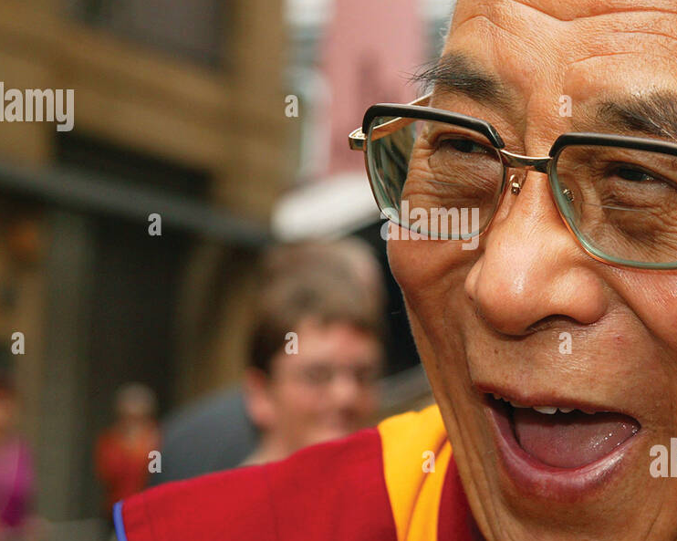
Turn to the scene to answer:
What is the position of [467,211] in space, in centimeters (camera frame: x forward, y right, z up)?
(115, 12, 6)

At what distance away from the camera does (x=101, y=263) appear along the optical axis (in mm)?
9460

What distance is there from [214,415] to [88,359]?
6.37 meters

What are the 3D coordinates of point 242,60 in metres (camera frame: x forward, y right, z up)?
(10.41, -0.80, 1.74)

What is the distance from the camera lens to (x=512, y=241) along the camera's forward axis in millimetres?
1054

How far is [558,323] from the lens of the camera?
1042 mm

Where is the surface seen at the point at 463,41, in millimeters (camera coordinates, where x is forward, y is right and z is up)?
(1145, 116, 212)

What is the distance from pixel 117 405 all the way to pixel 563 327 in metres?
8.65

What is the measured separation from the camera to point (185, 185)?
10.4 m

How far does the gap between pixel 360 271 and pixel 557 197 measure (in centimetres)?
207

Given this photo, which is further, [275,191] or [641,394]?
[275,191]

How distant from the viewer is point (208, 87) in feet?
33.7

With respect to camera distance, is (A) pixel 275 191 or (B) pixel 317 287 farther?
(A) pixel 275 191

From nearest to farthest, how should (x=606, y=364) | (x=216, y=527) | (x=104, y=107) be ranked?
1. (x=606, y=364)
2. (x=216, y=527)
3. (x=104, y=107)

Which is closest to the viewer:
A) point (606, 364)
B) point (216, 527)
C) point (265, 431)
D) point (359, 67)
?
point (606, 364)

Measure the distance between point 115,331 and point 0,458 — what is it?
137 inches

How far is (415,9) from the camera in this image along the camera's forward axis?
5.83 m

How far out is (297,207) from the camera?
9.56 meters

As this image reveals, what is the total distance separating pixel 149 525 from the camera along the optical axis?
128cm

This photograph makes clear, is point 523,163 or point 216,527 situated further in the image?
point 216,527

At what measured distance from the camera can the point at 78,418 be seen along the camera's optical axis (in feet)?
30.4

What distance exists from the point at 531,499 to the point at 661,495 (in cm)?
11

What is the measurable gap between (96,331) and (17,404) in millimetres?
1040
